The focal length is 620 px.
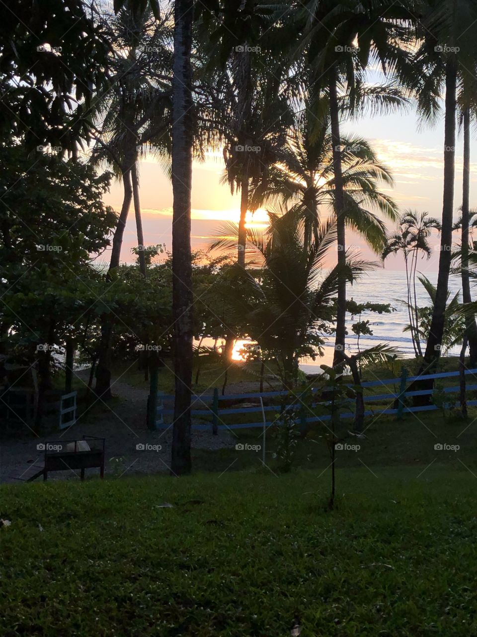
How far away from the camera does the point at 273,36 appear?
11.4 meters

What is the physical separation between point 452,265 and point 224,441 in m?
7.36

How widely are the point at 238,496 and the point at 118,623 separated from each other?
11.3ft

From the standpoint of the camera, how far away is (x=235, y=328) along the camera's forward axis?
16078mm

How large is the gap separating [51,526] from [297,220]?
36.5 feet

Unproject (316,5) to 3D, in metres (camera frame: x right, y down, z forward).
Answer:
(1.32, -5.28, 10.49)

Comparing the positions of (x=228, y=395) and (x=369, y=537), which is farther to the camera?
(x=228, y=395)

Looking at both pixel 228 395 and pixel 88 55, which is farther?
pixel 228 395

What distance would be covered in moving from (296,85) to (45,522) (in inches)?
596

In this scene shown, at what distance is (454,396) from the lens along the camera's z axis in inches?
644

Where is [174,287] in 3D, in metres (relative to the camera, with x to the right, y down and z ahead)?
(-1.11, -0.53, 10.80)

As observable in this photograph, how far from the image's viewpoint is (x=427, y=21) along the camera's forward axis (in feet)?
45.4

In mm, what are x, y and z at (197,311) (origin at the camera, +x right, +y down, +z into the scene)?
(-1209, -196, 18078)

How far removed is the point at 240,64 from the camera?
617 inches

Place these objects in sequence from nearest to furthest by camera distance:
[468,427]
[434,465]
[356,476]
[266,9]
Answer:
1. [266,9]
2. [356,476]
3. [434,465]
4. [468,427]

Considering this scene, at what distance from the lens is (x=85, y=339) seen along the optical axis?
1742 centimetres

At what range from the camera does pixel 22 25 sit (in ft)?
18.7

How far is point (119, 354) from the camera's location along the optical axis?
84.6ft

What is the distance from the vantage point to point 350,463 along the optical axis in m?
12.8

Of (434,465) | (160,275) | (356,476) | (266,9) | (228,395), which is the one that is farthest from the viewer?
(160,275)

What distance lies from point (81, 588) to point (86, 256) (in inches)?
123

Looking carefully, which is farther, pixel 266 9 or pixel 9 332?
pixel 9 332

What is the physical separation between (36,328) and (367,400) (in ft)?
28.9
